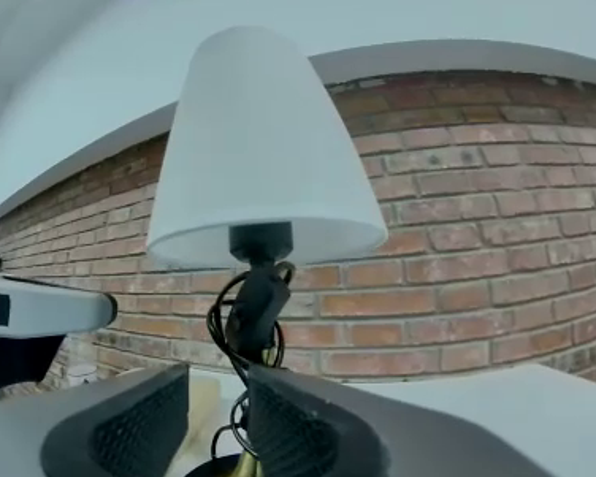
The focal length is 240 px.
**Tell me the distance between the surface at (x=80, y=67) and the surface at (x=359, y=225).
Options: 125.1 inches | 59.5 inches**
59.5 inches

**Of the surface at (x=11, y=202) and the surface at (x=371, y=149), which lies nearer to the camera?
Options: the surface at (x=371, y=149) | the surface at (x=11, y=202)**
the surface at (x=371, y=149)

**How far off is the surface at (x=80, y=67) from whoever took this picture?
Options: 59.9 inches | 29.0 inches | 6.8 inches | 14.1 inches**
29.0 inches

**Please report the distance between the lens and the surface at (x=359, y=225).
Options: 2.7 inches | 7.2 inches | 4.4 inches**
4.4 inches

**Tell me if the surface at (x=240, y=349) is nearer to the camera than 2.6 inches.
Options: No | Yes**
No

